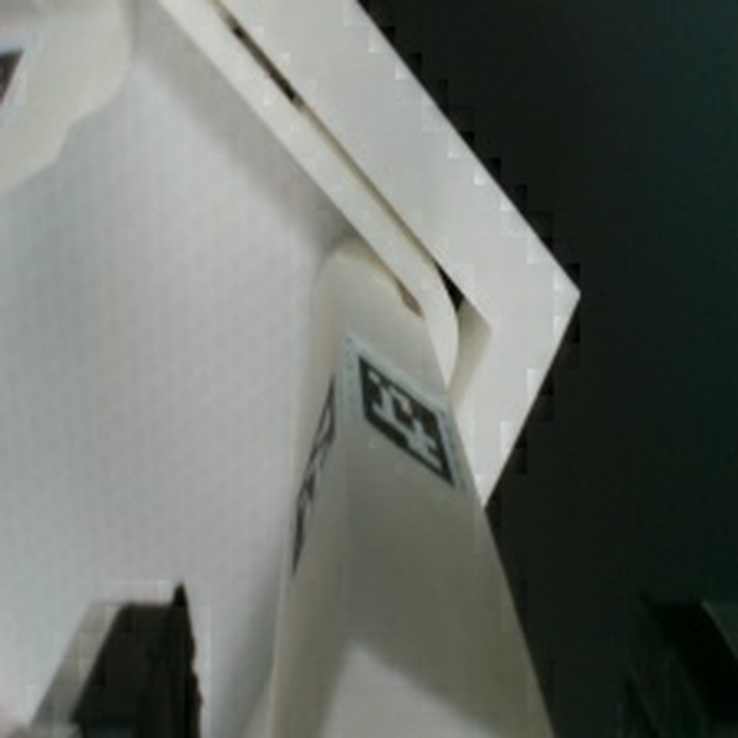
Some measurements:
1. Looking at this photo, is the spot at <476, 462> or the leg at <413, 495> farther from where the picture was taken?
spot at <476, 462>
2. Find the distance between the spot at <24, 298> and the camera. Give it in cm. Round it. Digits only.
18
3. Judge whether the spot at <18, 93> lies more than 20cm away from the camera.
no
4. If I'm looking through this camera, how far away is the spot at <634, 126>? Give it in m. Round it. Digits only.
0.18
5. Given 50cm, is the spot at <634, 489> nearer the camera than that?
yes
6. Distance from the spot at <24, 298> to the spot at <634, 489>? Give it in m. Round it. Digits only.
0.23
